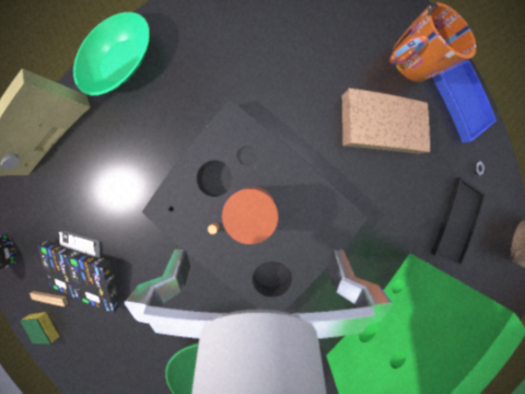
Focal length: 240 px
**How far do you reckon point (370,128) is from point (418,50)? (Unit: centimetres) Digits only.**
11.9

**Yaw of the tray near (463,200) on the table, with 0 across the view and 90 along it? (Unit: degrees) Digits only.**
70

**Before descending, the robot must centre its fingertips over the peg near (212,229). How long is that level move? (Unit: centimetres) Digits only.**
5.0

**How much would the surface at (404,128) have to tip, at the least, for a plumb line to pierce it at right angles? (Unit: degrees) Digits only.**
0

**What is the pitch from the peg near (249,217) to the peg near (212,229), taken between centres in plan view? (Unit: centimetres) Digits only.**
4.6

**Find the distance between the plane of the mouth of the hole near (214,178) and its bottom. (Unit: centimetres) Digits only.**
2.4

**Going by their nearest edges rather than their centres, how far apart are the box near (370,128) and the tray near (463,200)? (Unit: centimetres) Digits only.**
8.1

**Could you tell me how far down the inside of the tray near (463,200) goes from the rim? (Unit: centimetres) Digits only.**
0.9

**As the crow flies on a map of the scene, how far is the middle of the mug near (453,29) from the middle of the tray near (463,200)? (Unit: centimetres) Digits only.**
24.6

